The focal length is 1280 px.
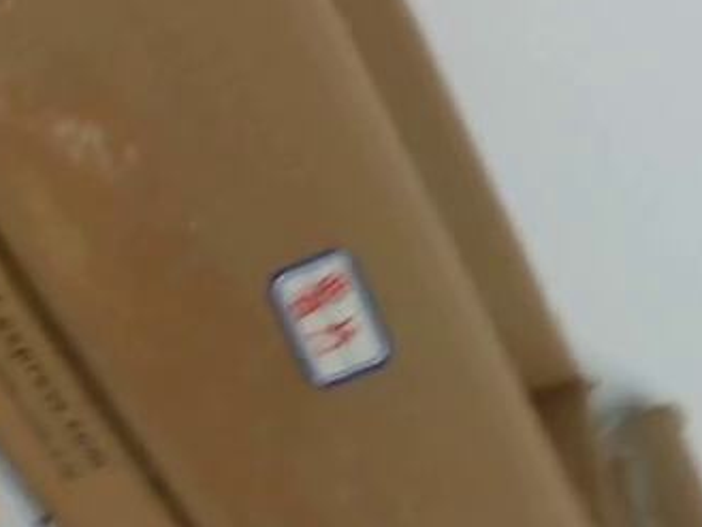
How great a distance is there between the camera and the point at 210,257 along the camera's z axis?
14.09 inches

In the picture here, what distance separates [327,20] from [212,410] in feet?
0.390

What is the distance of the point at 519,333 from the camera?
0.588m

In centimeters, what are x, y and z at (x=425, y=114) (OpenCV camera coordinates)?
(3.2, -6.3, 55.1)

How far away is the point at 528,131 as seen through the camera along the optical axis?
573mm

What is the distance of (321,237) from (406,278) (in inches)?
1.03

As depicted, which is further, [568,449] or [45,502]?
[568,449]

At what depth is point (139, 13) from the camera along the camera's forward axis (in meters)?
0.333

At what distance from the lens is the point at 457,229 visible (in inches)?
22.42

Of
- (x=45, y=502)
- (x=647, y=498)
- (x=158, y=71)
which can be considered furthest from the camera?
(x=647, y=498)

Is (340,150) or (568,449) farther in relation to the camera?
(568,449)

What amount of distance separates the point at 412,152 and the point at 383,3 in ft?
0.206

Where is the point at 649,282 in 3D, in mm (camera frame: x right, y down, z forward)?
(140, 9, 599)

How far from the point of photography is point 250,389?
0.374m

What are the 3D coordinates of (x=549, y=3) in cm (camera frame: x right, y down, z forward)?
(8.4, -10.9, 55.3)

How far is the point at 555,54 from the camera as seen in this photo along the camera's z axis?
561 mm

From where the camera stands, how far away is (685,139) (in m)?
0.573

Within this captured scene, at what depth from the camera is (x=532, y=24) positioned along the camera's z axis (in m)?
0.557

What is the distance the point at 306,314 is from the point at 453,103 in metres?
0.217

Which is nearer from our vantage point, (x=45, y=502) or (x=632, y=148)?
(x=45, y=502)

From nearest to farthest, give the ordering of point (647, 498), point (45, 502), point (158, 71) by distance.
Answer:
point (158, 71) < point (45, 502) < point (647, 498)

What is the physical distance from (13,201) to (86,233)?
0.021 meters

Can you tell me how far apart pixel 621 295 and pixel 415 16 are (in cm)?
16.3
